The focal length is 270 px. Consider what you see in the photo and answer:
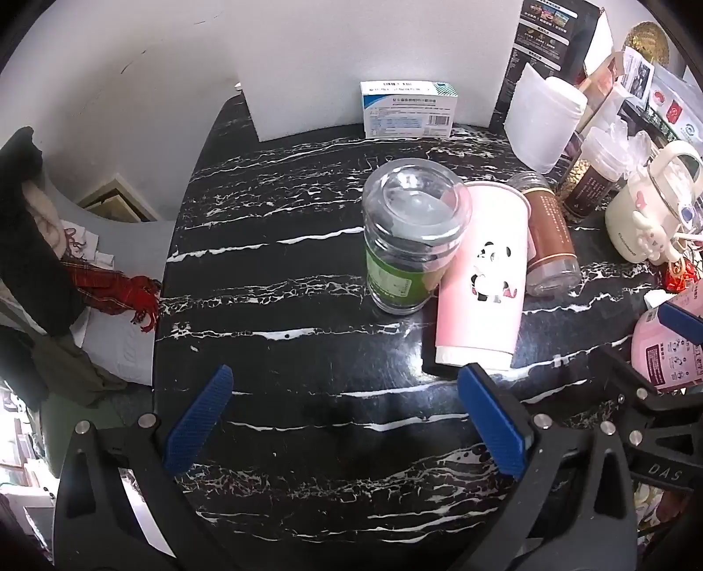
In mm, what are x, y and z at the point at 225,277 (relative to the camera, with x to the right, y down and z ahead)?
(-127, -4, 265)

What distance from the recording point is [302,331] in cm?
23.7

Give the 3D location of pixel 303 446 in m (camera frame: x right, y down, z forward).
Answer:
(-0.036, 0.140, 0.197)

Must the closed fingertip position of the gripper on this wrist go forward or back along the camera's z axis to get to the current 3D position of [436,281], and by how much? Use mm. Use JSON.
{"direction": "forward", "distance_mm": 40}

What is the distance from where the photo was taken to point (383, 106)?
276mm

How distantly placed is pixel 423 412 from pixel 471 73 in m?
0.395

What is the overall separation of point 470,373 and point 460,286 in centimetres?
9.0

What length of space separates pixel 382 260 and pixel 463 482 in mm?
203

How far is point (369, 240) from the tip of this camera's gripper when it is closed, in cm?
6.1

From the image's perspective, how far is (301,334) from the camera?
0.236 metres

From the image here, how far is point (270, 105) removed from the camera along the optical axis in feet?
0.973

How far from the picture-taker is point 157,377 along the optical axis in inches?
9.02

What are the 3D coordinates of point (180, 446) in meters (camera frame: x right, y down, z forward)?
(-0.051, 0.051, 0.060)

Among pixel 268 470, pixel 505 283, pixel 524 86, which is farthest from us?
pixel 524 86

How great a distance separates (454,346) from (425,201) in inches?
3.95

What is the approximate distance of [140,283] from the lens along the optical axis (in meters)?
0.594

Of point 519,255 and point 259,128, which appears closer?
point 519,255

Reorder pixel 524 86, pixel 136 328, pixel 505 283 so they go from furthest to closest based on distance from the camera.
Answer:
pixel 136 328 > pixel 524 86 > pixel 505 283

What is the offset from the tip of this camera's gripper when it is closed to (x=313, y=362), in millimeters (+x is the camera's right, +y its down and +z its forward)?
(-29, 34, 95)

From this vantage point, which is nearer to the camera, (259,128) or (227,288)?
(227,288)

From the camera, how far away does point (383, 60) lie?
24.6 cm

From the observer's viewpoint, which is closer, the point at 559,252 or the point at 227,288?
the point at 559,252

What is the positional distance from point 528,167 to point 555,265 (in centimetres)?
20.2

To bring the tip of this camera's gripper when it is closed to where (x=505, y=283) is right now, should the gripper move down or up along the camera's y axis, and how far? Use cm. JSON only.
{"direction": "up", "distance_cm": 3.3}

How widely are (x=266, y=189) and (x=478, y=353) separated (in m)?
0.287

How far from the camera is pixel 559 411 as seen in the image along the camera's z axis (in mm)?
178

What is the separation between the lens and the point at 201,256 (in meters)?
0.280
